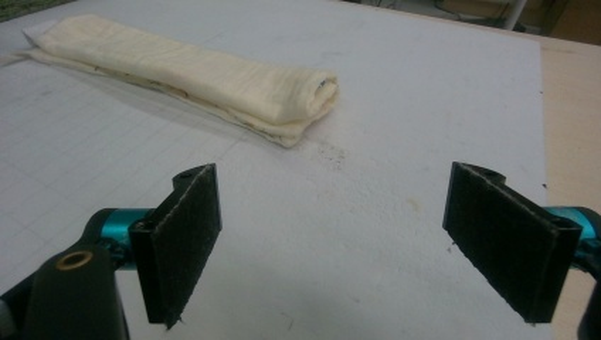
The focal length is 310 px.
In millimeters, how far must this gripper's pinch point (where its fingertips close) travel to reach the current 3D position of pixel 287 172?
90

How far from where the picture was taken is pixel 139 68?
0.817ft

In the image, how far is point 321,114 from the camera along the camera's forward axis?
231 mm

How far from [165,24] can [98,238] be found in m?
0.381

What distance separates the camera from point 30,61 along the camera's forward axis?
0.306 metres

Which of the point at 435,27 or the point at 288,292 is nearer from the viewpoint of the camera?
the point at 288,292

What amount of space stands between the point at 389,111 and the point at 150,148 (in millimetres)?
183

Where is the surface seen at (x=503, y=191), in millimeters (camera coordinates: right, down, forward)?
(51, 6, 76)

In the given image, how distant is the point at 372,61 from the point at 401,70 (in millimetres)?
31

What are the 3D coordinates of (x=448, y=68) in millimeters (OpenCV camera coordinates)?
(147, -100, 303)

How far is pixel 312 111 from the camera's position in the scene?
0.678 ft

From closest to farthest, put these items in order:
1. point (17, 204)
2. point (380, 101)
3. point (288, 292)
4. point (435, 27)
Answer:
point (288, 292) < point (17, 204) < point (380, 101) < point (435, 27)

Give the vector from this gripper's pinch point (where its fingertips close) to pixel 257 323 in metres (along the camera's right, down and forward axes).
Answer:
(-0.028, 0.062, 0.023)

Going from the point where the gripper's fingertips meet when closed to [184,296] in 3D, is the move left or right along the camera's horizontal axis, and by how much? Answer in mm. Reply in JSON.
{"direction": "left", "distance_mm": 37}

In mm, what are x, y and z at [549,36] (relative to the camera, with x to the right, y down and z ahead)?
(1462, -783, 1795)

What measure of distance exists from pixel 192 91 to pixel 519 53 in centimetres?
33.8

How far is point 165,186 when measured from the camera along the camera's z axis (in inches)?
7.53

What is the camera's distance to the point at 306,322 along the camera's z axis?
0.447 feet

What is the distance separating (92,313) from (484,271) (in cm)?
9.0

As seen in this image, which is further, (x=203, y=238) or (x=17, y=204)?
(x=17, y=204)

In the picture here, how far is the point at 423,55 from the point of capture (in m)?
0.320

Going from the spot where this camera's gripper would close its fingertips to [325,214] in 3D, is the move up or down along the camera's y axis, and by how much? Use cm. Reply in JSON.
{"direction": "down", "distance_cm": 1.9}

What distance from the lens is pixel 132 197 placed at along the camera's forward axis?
0.606 ft

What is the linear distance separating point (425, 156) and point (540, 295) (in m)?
0.155

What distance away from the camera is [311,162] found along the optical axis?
0.207 meters

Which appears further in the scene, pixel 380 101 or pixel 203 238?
pixel 380 101

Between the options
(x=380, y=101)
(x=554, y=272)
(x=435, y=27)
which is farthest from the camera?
(x=435, y=27)
